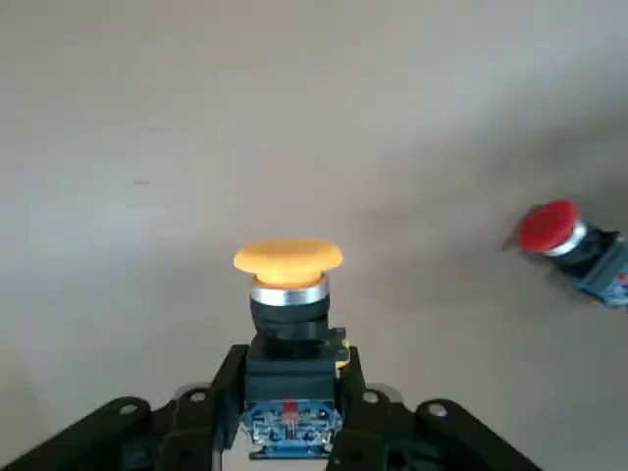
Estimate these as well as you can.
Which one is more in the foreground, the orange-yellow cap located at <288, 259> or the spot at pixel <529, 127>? The orange-yellow cap located at <288, 259>.
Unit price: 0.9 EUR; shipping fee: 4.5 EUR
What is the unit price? The unit price is 0.9 EUR.
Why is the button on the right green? It isn't green; it's red.
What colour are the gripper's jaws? Black
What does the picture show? A black gripper is at a push button with a yellow mushroom-shaped head, while a similar red-headed button lies to the right on a plain greyish surface.
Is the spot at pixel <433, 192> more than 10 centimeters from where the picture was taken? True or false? True.
